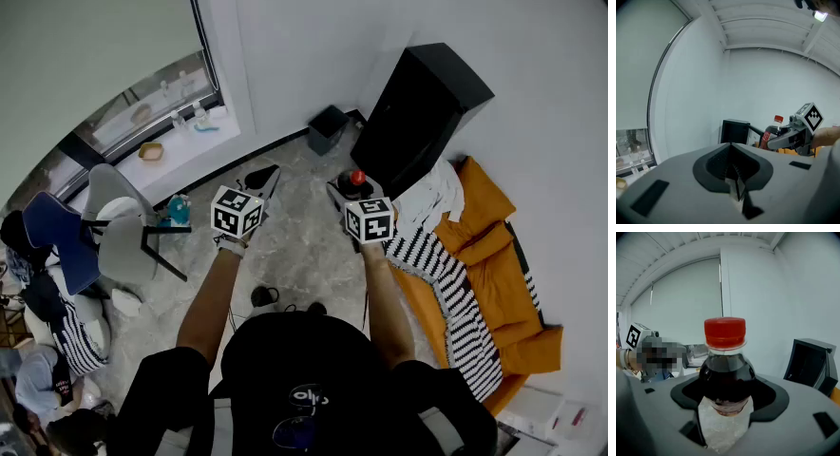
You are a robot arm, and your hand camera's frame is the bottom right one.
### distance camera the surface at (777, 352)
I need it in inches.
35.0 in

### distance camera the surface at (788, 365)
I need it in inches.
22.6 in

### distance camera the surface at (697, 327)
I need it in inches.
36.2 in

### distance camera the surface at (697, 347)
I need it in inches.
56.1 in

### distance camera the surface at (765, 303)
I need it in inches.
28.4 in

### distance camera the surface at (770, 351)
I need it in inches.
34.9 in

